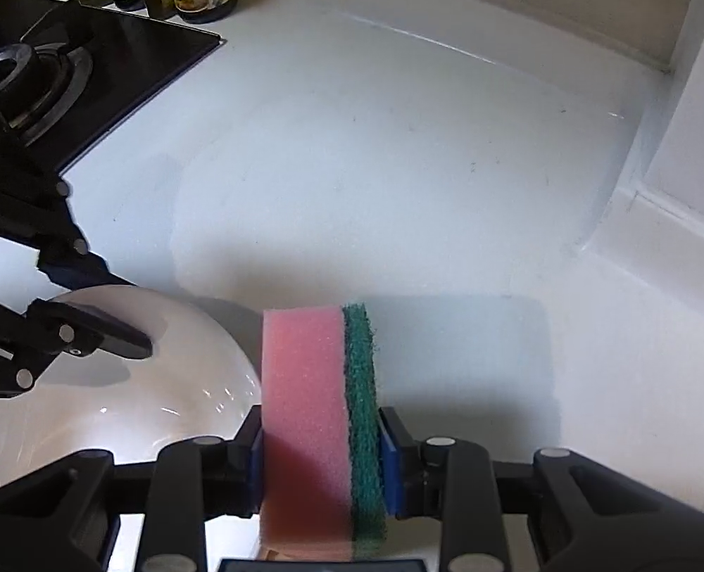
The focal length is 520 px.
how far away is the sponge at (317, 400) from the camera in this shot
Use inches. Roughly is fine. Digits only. 5
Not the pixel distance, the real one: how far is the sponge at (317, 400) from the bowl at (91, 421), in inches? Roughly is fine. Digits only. 6
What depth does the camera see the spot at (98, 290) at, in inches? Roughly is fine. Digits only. 9
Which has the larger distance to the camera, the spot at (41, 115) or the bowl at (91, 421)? spot at (41, 115)
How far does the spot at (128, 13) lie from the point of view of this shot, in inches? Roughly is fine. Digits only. 18
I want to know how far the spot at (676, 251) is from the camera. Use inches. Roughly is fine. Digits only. 10
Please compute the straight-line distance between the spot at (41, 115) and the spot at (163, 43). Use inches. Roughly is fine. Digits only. 5
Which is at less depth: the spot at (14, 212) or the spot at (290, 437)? spot at (290, 437)
